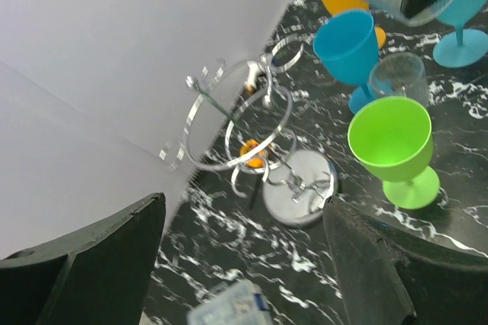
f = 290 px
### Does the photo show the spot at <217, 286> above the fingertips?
no

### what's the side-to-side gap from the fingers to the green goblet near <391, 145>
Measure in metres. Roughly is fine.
right: 0.19 m

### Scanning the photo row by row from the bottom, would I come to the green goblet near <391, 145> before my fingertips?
no

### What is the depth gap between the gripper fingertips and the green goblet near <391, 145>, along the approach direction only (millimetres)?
176 mm

